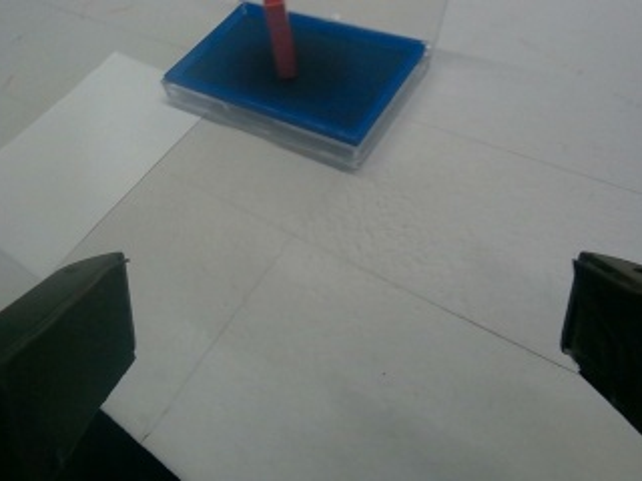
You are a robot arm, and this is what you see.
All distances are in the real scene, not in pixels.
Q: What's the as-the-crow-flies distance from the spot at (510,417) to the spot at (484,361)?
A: Approximately 0.8 inches.
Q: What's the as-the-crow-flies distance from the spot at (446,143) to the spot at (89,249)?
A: Approximately 7.6 inches.
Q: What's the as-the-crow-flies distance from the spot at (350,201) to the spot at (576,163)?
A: Approximately 4.4 inches.
